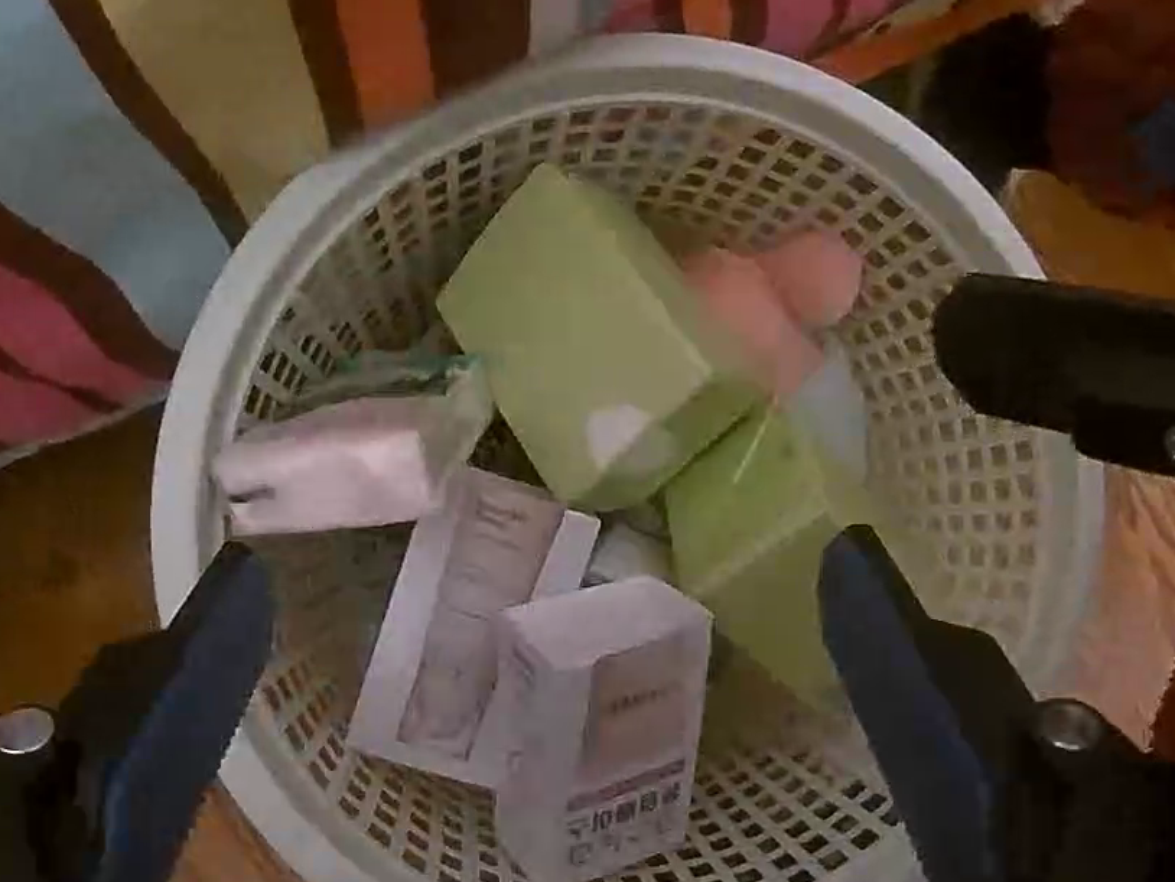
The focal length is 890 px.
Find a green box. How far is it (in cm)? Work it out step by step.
Position in the image: (604, 357)
Edge pixels: (495, 218), (680, 468)
Size in the image = √((680 - 495)² + (468 - 218)²) = 311 px
Real size ≈ 8.2 cm
Depth = focal length × real size / size in the image = 890 × 8.2 / 311 = 23.5 cm
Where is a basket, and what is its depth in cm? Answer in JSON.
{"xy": [732, 142], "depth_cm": 23.0}
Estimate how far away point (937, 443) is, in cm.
26.5
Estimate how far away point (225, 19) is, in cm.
14.7
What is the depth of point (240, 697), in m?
0.10
